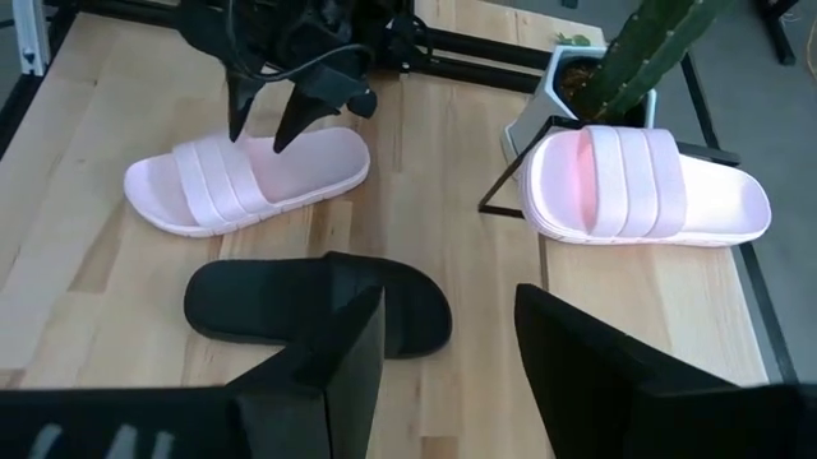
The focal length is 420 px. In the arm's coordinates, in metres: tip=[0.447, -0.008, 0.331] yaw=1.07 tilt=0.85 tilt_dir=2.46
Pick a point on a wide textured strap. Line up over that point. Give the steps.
Wide textured strap: at (670, 185)
Spot straight below the gripper: (356, 402)
Offset right in the image ≈ 0.216 m
Offset up in the image ≈ 0.145 m
Image right, in the arm's axes = (cos(yaw), sin(yaw)) = (cos(1.07), sin(1.07)) = (0.480, 0.877)
Image up, in the arm's axes = (-sin(yaw), cos(yaw)) = (-0.877, 0.480)
Move = offset right × image right + offset up × image up = 0.216 × (0.480, 0.877) + 0.145 × (-0.877, 0.480) = (-0.023, 0.259) m
Goal = tip + move = (0.447, -0.008) + (-0.023, 0.259) = (0.424, 0.251) m
Distance to move = √((-0.023)² + 0.259²) = 0.260 m
Lined up to begin with (within 0.02 m)? 0.260 ≥ 0.02, so no
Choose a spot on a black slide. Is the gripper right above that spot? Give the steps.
Black slide: at (253, 298)
Spot straight below the gripper: (356, 402)
Offset right in the image ≈ -0.106 m
Offset up in the image ≈ 0.088 m
Image right, in the arm's axes = (cos(yaw), sin(yaw)) = (cos(1.07), sin(1.07)) = (0.480, 0.877)
Image up, in the arm's axes = (-sin(yaw), cos(yaw)) = (-0.877, 0.480)
Move = offset right × image right + offset up × image up = -0.106 × (0.480, 0.877) + 0.088 × (-0.877, 0.480) = (-0.128, -0.051) m
Goal = tip + move = (0.447, -0.008) + (-0.128, -0.051) = (0.319, -0.059) m
Distance to move = √((-0.128)² + (-0.051)²) = 0.138 m
Lined up (within 0.02 m)? 0.138 ≥ 0.02, so no
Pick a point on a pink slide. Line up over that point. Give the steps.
Pink slide: at (614, 190)
Spot straight below the gripper: (356, 402)
Offset right in the image ≈ 0.173 m
Offset up in the image ≈ 0.140 m
Image right, in the arm's axes = (cos(yaw), sin(yaw)) = (cos(1.07), sin(1.07)) = (0.480, 0.877)
Image up, in the arm's axes = (-sin(yaw), cos(yaw)) = (-0.877, 0.480)
Move = offset right × image right + offset up × image up = 0.173 × (0.480, 0.877) + 0.140 × (-0.877, 0.480) = (-0.040, 0.219) m
Goal = tip + move = (0.447, -0.008) + (-0.040, 0.219) = (0.407, 0.211) m
Distance to move = √((-0.040)² + 0.219²) = 0.223 m
Lined up to begin with (within 0.02 m)? 0.223 ≥ 0.02, so no
